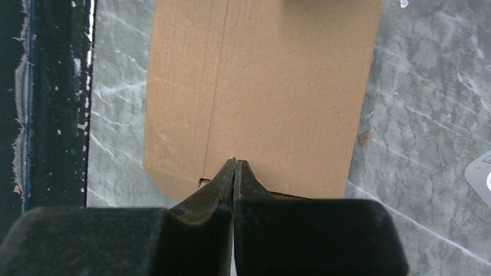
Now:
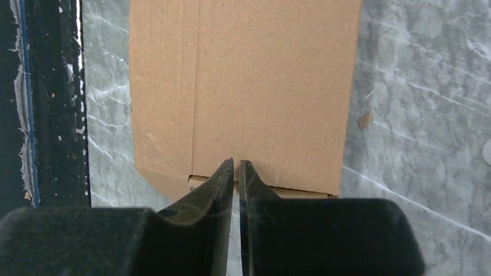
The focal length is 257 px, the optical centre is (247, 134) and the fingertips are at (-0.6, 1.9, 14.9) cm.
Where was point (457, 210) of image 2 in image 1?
[440, 224]
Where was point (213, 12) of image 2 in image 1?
[239, 24]
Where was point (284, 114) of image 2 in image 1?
[299, 126]
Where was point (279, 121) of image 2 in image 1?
[293, 133]
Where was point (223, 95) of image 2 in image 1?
[242, 104]
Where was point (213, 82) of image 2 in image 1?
[233, 91]
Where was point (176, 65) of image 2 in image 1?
[196, 70]
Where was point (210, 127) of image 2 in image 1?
[226, 133]
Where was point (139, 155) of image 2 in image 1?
[149, 155]
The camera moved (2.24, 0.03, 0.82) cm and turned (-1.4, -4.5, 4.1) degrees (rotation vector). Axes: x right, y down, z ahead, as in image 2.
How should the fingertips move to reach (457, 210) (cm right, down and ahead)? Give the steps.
In image 1: (440, 224)
Lens distortion: small
With the camera's turn undone = (440, 224) rotated by (1.4, 4.5, -4.1) degrees = (478, 207)
Disparity in x = 478 − 457 = 21 px
Pixels from centre = 478 − 247 = 231 px
Depth = (focal length × move right − pixels from centre × move ahead) ÷ disparity = (257 × 2.24 − 231 × 0.82) ÷ 21 = (575.68 − 189.42) ÷ 21 = 386.26 ÷ 21 = 18.4 cm
Right of the camera ≈ 15.3 cm
Down from the camera ≈ 5.6 cm
Offset = (right, down, depth) − fingertips = (15.3, 5.6, 18.4) − (-0.6, 1.9, 14.9) = (15.9, 3.7, 3.5) cm
If I closed now, would that point be between the fingertips? no
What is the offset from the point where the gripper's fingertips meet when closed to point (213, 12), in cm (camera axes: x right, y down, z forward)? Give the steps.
In image 1: (239, 24)
Lens distortion: small
With the camera's turn undone = (239, 24) rotated by (1.4, 4.5, -4.1) degrees = (251, 17)
Disparity in x = 251 − 213 = 38 px
Pixels from centre = 251 − 247 = 4 px
Depth = (focal length × move right − pixels from centre × move ahead) ÷ disparity = (257 × 2.24 − 4 × 0.82) ÷ 38 = (575.68 − 3.28) ÷ 38 = 572.4 ÷ 38 = 15.1 cm
Right of the camera = (x − centre x) × depth ÷ focal length = (213 − 247) × 15.1 ÷ 257 = -2.0 cm
Down from the camera = (y − centre y) × depth ÷ focal length = (12 − 134) × 15.1 ÷ 257 = -7.2 cm
Offset = (right, down, depth) − fingertips = (-2.0, -7.2, 15.1) − (-0.6, 1.9, 14.9) = (-1.4, -9.1, 0.2) cm
If I closed now, would that point be between the fingertips? no
